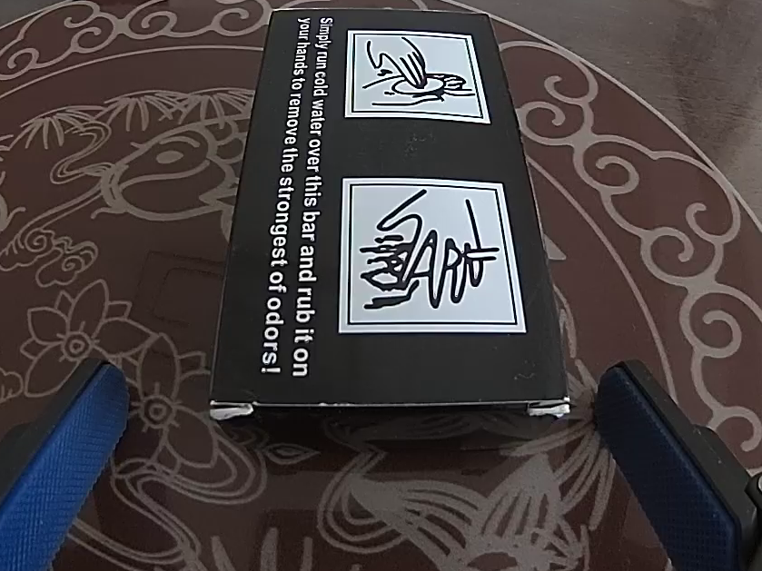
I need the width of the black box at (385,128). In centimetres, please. 5.6
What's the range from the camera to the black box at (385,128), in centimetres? 11.3
